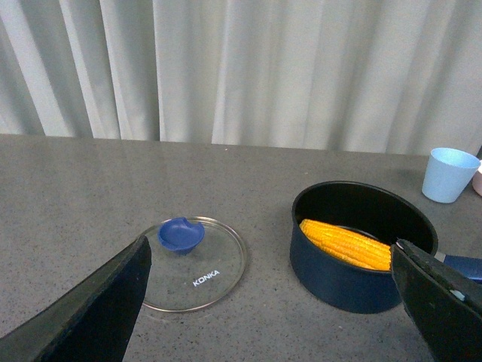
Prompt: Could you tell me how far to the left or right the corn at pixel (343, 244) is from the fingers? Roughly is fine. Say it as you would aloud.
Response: twelve centimetres right

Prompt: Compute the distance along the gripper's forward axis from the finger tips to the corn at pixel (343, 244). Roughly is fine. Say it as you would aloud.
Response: twenty centimetres

